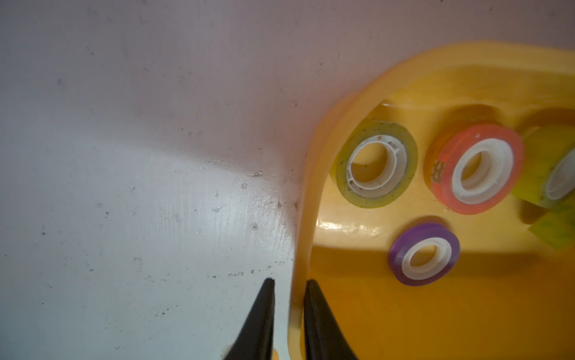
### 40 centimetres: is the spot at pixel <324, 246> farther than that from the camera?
No

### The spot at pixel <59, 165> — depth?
12.2 centimetres or so.

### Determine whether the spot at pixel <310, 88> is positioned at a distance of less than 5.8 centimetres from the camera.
No

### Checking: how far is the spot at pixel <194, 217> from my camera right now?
About 14.1 centimetres from the camera.

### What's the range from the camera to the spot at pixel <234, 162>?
The camera is 13.0 centimetres from the spot at pixel <234, 162>.

